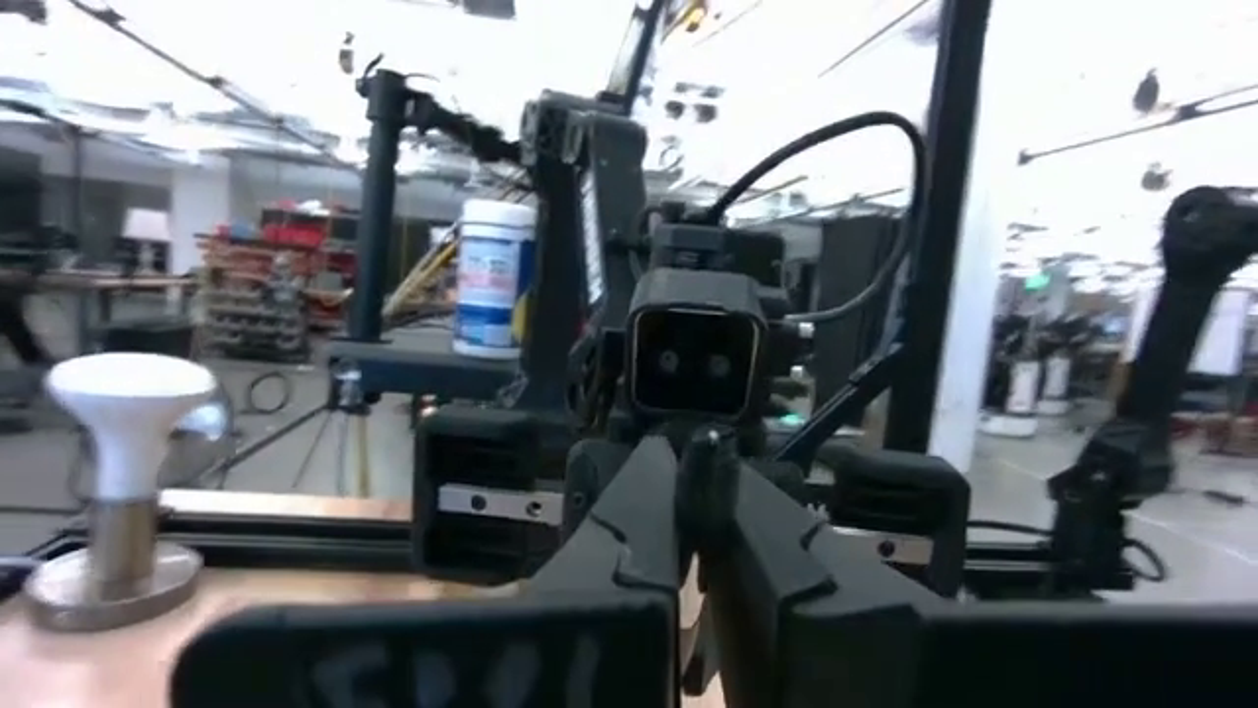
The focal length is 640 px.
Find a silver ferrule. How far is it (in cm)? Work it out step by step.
Pixel: (120, 520)
Edge pixels: (123, 502), (123, 596)
Apparent size = 596 - 502 = 94 px
Physical size ~ 6.6 cm
Distance = focal length * physical size / apparent size = 640 * 6.6 / 94 = 44.9 cm
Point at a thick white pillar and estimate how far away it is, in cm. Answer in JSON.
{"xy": [199, 183], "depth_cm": 409.7}
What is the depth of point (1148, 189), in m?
4.343
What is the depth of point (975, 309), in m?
3.707
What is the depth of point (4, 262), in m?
3.318
